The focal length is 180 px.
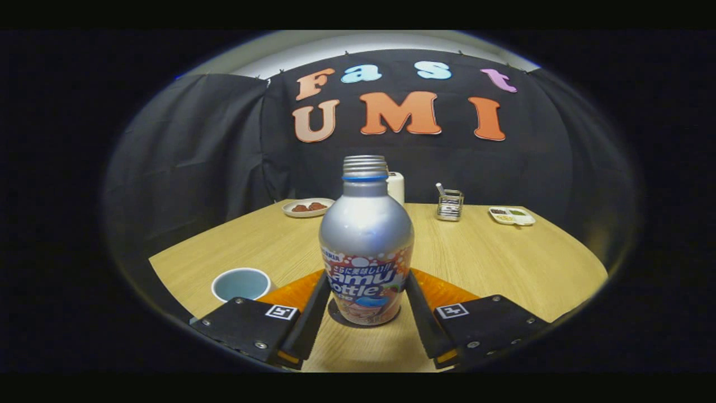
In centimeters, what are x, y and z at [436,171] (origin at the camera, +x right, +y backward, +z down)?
(32.7, -74.6, -17.0)

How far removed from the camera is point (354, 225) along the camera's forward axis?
0.106 metres

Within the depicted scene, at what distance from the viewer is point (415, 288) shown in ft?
0.372

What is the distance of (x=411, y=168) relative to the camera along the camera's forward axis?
786mm

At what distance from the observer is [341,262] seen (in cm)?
10.9

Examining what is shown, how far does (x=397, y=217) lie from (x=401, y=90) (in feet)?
2.872

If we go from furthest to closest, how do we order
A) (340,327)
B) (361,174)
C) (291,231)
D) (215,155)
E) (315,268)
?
(215,155)
(291,231)
(315,268)
(340,327)
(361,174)

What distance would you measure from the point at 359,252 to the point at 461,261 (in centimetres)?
31.2

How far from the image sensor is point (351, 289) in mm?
116

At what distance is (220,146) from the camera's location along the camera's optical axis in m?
0.815

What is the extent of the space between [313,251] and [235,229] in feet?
1.274

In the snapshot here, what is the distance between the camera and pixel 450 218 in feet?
1.781

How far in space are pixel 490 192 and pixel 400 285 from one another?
0.783 metres

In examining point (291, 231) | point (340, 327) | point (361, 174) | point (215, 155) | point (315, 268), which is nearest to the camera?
point (361, 174)

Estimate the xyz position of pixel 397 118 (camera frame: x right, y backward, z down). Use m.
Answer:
(0.160, -0.743, -0.461)

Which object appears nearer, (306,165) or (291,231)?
(291,231)

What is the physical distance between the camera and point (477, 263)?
0.296 meters

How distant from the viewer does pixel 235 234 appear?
1.628 feet

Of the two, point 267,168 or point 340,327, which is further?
point 267,168

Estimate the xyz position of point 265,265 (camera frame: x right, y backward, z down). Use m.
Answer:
(-0.211, -0.325, 0.150)

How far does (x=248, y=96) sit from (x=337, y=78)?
27.10 inches

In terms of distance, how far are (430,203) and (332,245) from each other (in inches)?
30.31

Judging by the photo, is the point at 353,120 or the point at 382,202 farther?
the point at 353,120
